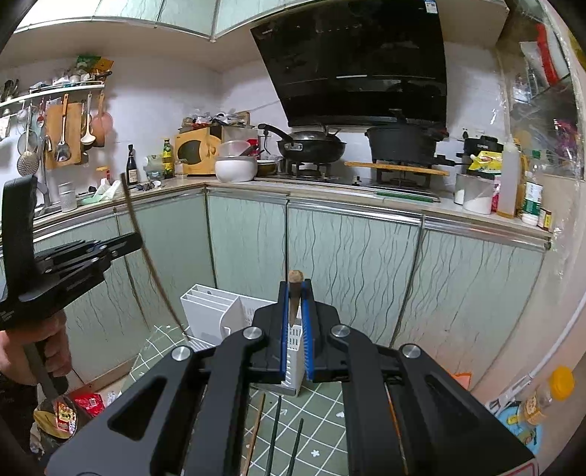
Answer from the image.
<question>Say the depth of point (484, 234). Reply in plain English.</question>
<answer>Point (484, 234) has a depth from the camera of 45.3 centimetres.</answer>
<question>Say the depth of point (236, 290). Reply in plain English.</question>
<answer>Point (236, 290) has a depth from the camera of 108.1 centimetres.</answer>
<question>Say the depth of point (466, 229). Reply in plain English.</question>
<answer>Point (466, 229) has a depth from the camera of 48.1 centimetres.</answer>
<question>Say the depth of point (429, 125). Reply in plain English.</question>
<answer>Point (429, 125) has a depth from the camera of 85.3 centimetres.</answer>
